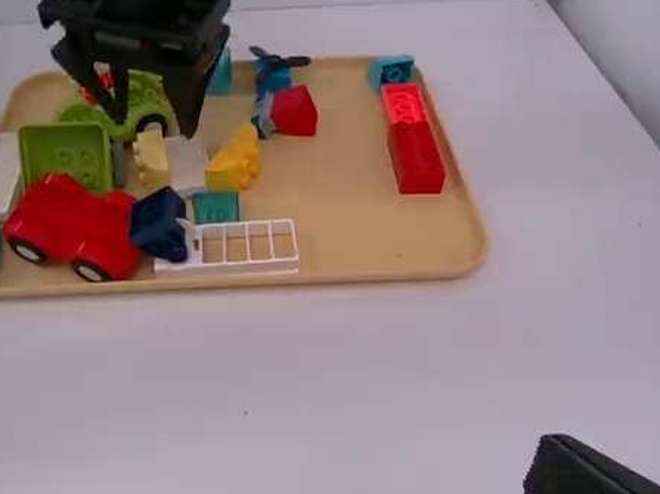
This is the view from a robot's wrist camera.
> Imagine someone sliding the wooden tray at [331, 182] over to the red car. Right or left, in the image?
Left
> what side of the yellow block at [232, 170] is the gripper on, horizontally speaking, in this image?
Right
